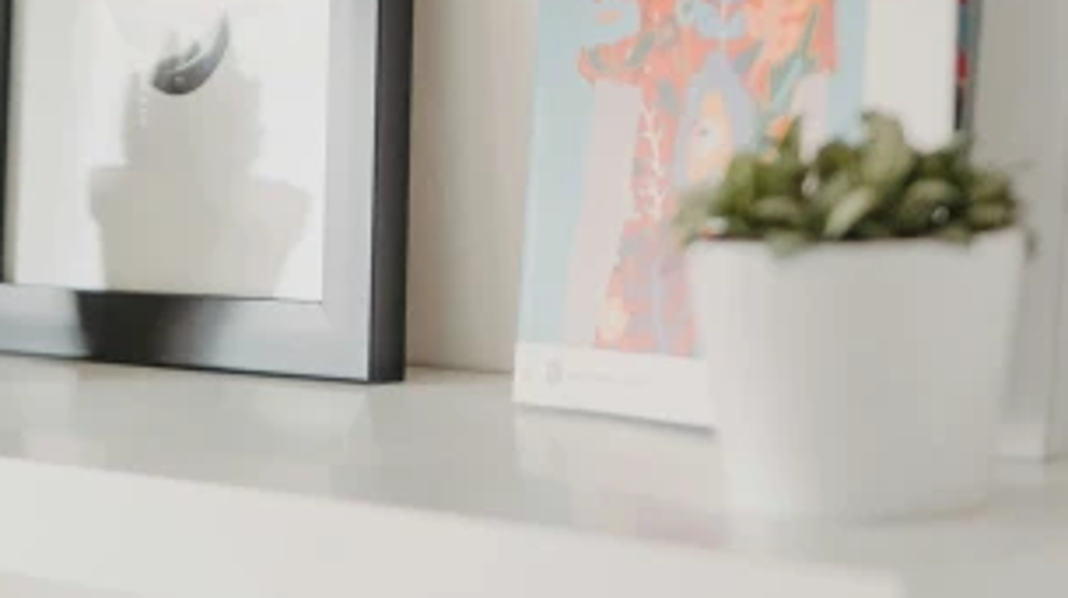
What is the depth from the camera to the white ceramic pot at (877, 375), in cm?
78.0
